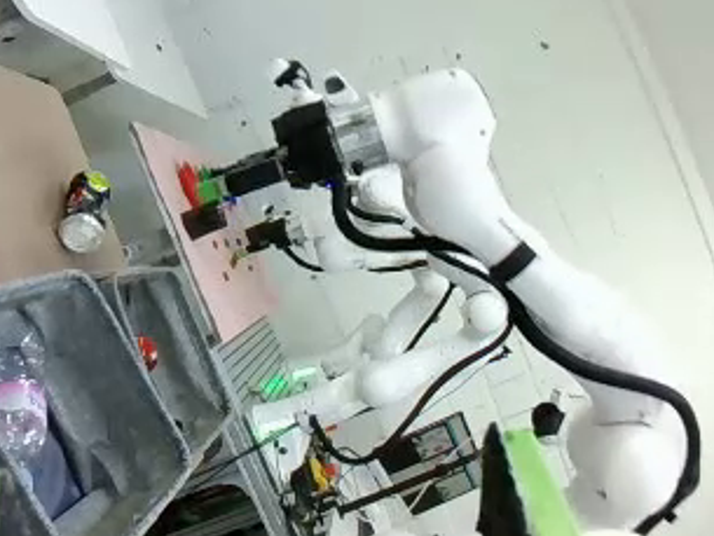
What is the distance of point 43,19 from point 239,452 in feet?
4.18

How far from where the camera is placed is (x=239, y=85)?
3721 mm

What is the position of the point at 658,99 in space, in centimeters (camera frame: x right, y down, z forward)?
(137.3, -73.5, 361.6)

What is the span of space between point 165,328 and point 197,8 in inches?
114.44

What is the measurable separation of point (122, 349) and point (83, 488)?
140 millimetres

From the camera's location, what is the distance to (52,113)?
3.566 feet

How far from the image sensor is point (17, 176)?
0.90 metres

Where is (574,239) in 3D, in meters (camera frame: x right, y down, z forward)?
(0.977, -0.120, 3.718)

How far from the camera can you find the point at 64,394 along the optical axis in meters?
0.78

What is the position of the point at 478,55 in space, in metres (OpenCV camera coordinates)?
(0.562, -0.941, 3.705)

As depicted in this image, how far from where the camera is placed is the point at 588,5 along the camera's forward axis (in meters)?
3.68

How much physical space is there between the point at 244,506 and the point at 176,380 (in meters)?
1.21

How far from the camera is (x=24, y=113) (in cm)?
99.0

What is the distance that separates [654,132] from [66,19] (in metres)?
2.93

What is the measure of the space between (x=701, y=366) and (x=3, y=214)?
3.50 metres

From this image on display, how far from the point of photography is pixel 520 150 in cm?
371.6

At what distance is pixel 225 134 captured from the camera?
373.4cm

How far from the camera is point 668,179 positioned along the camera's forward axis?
368.1 cm
